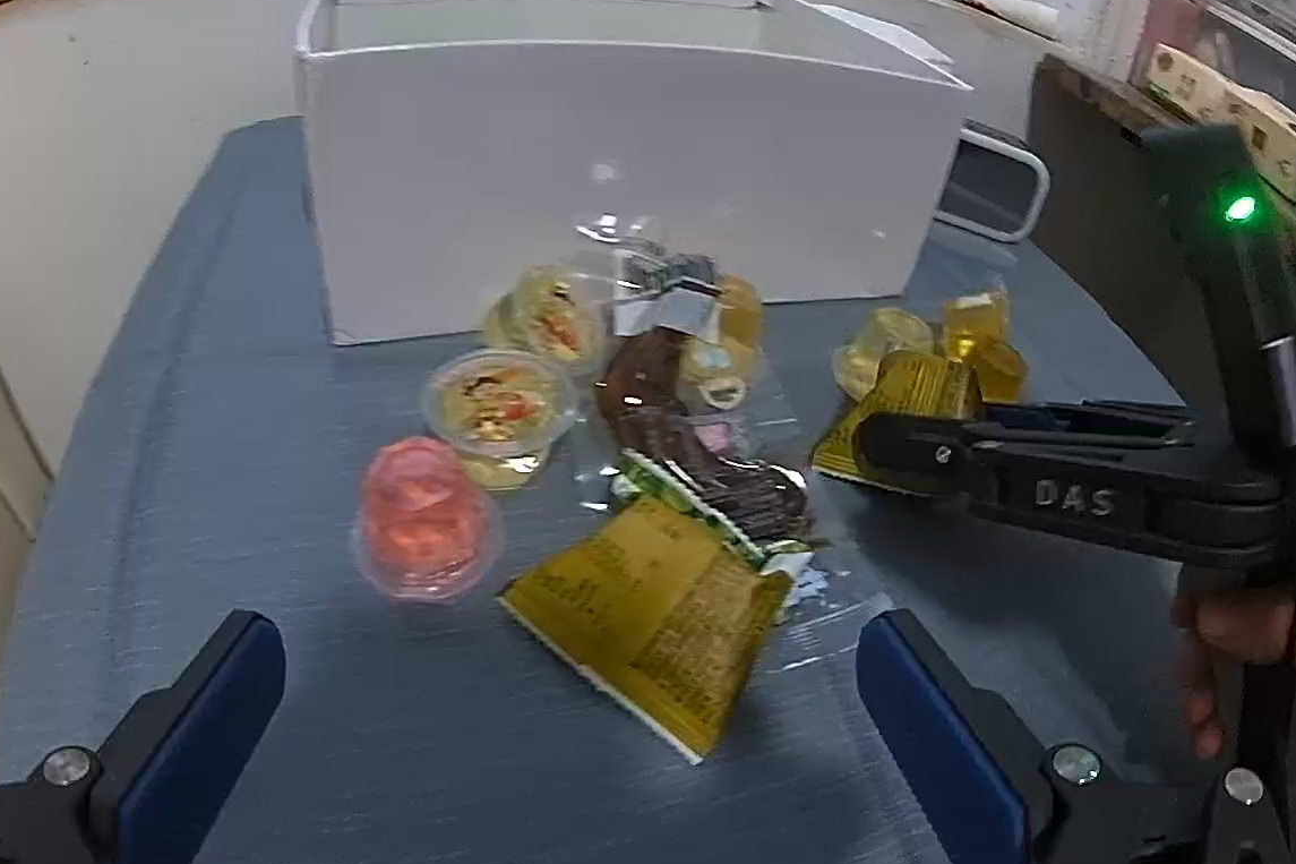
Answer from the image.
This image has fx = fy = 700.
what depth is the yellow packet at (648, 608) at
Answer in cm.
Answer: 17.5 centimeters
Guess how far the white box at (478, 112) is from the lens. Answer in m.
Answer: 0.217 meters
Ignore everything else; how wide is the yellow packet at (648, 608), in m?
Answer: 0.057 meters
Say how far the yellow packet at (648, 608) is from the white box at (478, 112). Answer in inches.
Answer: 6.5 inches
